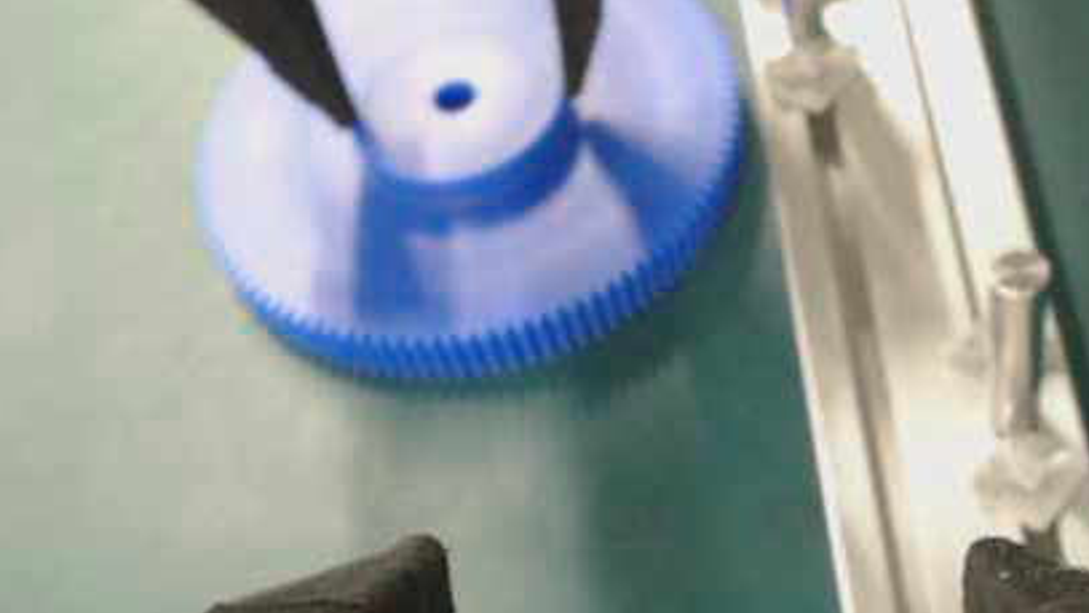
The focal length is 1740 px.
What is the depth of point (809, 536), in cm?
41.0
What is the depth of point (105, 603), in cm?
42.7
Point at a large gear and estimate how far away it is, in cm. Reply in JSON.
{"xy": [474, 236], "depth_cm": 45.0}
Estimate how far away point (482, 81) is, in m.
0.468
